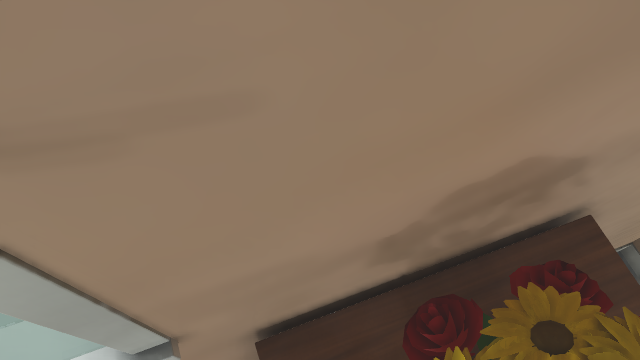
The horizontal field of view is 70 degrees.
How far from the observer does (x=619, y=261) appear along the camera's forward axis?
25.61 inches

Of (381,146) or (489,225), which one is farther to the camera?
(489,225)

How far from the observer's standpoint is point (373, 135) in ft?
0.840

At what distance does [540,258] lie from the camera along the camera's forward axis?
0.651 m

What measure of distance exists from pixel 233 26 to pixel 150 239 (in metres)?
0.158

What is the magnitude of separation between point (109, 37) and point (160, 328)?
0.358 metres

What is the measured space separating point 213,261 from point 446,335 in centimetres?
19.8

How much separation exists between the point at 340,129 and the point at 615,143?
350mm

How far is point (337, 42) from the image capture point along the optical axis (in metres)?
0.179

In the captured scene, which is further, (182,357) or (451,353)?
(182,357)

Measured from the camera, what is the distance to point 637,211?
975 mm

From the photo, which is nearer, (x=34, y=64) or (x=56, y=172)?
(x=34, y=64)

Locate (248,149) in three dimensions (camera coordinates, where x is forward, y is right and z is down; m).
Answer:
(0.222, -0.034, -0.015)

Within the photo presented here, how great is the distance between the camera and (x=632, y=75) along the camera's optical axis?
31.6 centimetres

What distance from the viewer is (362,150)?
26.7cm

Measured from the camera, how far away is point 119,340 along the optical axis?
1.333 feet

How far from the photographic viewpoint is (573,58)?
263 mm

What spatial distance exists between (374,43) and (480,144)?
167 mm

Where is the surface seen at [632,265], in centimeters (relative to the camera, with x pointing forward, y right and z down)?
(171.8, 116.4, 31.8)

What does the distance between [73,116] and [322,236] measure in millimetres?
239

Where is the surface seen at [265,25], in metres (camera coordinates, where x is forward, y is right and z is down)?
(0.159, -0.019, -0.053)

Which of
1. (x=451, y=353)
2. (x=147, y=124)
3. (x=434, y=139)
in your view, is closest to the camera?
(x=147, y=124)

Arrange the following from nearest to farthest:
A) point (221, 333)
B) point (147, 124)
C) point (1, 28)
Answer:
1. point (1, 28)
2. point (147, 124)
3. point (221, 333)
